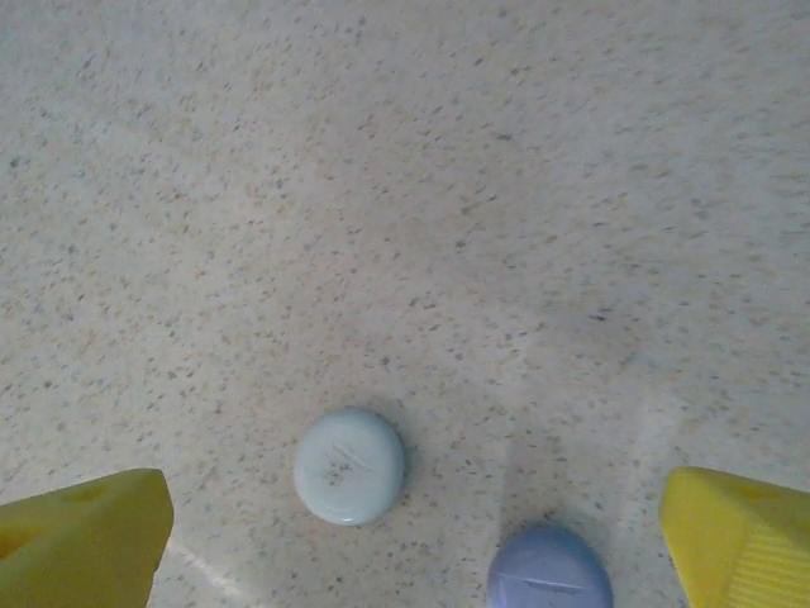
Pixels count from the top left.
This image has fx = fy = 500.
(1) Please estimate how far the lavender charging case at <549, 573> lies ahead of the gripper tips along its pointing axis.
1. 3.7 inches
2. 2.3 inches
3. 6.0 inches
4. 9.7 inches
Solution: 2.
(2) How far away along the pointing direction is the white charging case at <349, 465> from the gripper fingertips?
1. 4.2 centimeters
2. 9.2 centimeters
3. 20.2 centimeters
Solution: 2.
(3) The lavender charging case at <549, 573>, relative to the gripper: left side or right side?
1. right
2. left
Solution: 1.
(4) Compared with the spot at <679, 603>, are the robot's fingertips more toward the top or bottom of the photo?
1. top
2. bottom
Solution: 1.
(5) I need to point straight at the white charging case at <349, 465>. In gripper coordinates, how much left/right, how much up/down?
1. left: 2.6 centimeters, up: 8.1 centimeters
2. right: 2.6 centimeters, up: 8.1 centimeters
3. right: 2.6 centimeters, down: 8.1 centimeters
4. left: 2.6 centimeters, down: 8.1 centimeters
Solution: 4.
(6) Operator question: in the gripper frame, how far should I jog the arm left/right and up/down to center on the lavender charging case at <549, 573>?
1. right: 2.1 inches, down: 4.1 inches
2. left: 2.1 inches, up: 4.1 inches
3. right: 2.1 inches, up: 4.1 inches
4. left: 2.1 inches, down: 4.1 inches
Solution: 1.
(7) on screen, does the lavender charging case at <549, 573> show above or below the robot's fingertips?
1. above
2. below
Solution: 2.
